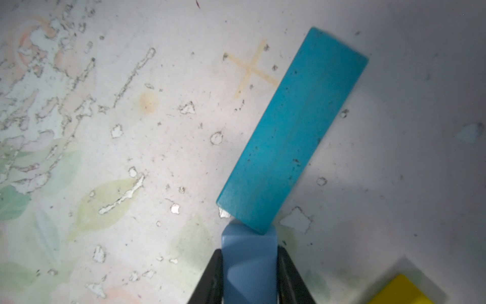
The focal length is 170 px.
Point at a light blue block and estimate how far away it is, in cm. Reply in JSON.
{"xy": [294, 110], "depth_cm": 7.9}
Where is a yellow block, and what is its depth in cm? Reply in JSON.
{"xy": [400, 291], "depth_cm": 8.7}
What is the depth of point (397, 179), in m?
0.088
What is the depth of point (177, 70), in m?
0.099
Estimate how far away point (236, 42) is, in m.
0.094
